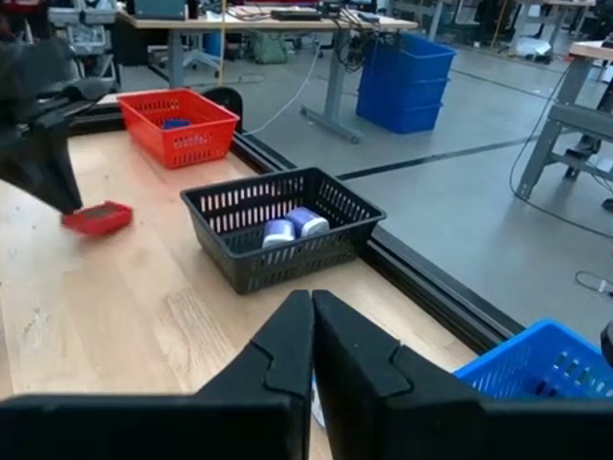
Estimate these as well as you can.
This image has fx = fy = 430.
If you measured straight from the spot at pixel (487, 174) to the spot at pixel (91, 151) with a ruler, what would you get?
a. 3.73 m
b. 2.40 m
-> b. 2.40 m
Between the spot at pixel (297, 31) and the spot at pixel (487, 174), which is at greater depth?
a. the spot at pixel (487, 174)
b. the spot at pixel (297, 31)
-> a. the spot at pixel (487, 174)
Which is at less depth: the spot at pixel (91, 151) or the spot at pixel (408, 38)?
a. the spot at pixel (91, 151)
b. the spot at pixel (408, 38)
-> a. the spot at pixel (91, 151)
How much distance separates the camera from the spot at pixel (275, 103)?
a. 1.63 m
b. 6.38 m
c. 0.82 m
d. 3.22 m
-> d. 3.22 m
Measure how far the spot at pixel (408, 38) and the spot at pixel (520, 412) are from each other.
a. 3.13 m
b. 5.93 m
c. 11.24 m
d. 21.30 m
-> a. 3.13 m
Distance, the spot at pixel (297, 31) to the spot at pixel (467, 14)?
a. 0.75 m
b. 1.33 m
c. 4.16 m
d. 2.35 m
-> c. 4.16 m
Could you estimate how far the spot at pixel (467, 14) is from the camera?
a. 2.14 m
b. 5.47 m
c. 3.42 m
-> b. 5.47 m
